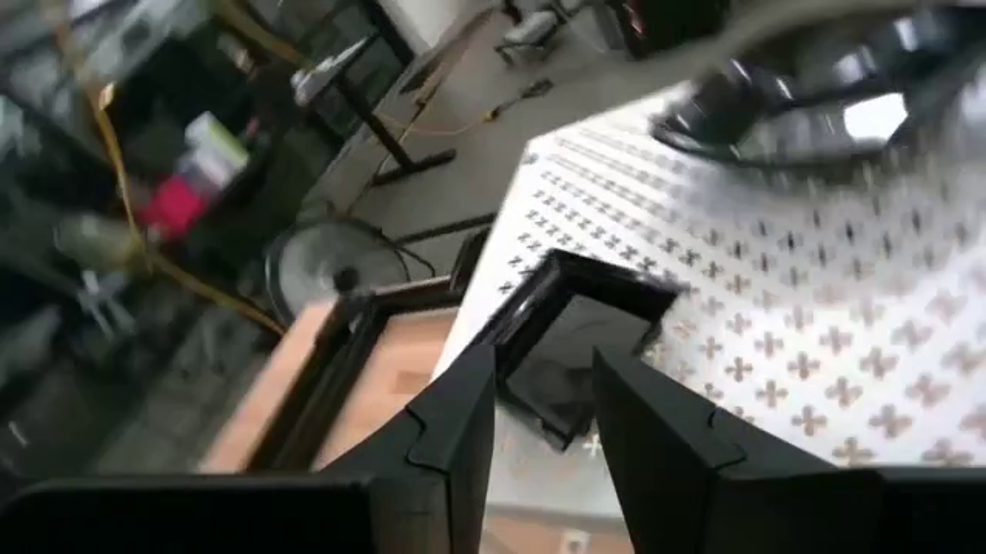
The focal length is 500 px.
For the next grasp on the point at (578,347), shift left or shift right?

right

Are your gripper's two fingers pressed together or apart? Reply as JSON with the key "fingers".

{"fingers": "apart"}

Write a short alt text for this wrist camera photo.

A tilted, partly blurred view past two black gripper fingers to a white patterned surface in a cluttered room.

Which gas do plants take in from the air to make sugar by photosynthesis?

Carbon dioxide

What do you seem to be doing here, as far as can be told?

Reaching toward a black-rimmed object

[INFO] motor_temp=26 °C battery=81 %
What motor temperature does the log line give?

The log line gives a motor temperature of 26 °C.

